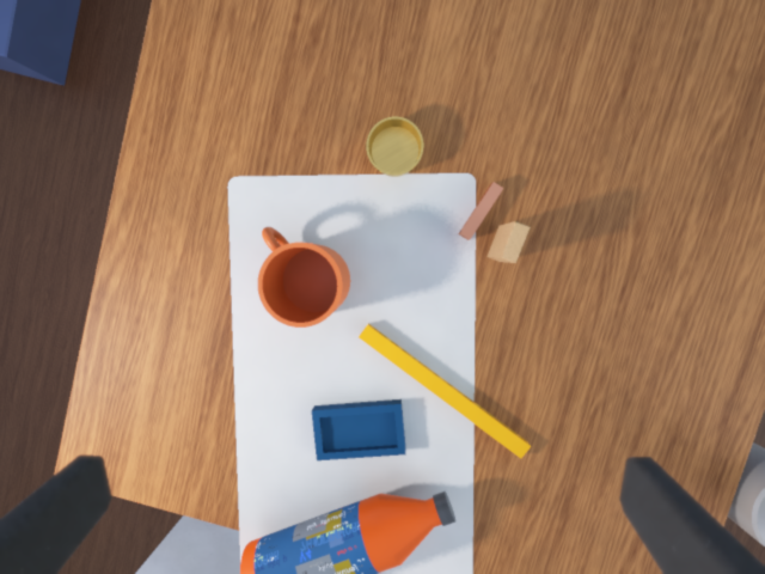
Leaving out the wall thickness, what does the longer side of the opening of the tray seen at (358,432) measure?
79mm
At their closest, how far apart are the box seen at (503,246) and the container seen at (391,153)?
104mm
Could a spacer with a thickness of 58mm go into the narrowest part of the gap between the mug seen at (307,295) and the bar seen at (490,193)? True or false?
True
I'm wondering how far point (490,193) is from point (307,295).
216mm
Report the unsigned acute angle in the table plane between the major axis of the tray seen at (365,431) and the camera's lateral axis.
5°
